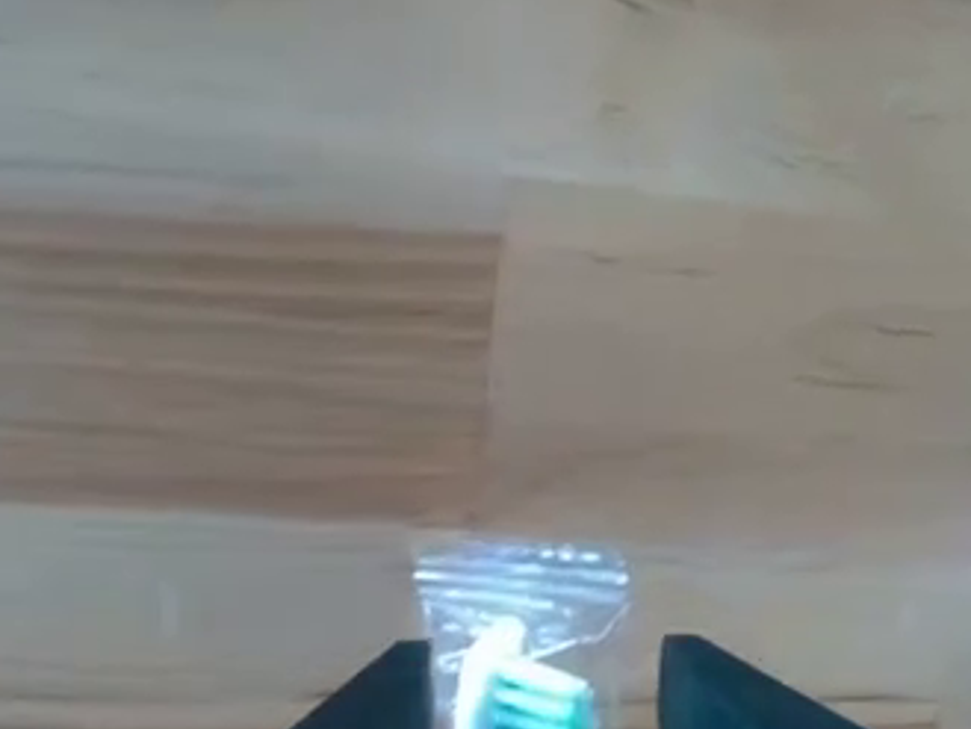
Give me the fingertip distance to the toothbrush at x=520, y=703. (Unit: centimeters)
1.4 centimeters
